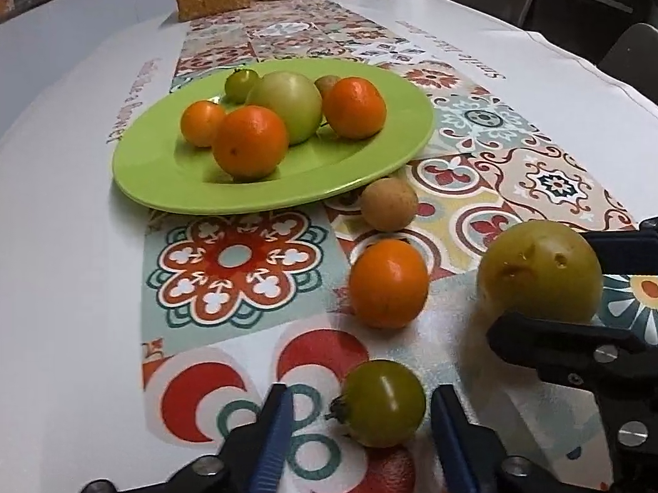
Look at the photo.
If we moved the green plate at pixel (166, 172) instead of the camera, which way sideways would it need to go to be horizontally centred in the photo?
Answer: Right
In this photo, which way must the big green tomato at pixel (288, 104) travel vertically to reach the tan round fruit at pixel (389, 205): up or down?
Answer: Down
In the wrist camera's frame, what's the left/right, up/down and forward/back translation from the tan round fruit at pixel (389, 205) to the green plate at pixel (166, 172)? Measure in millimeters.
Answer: Left by 130 mm, up by 33 mm, forward by 31 mm
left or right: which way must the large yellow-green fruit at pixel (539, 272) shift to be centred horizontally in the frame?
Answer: Left
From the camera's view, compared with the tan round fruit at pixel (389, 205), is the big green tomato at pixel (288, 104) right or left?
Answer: Left
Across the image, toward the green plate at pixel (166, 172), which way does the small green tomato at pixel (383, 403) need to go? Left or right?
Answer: Left
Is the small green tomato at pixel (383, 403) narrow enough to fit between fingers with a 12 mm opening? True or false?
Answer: False
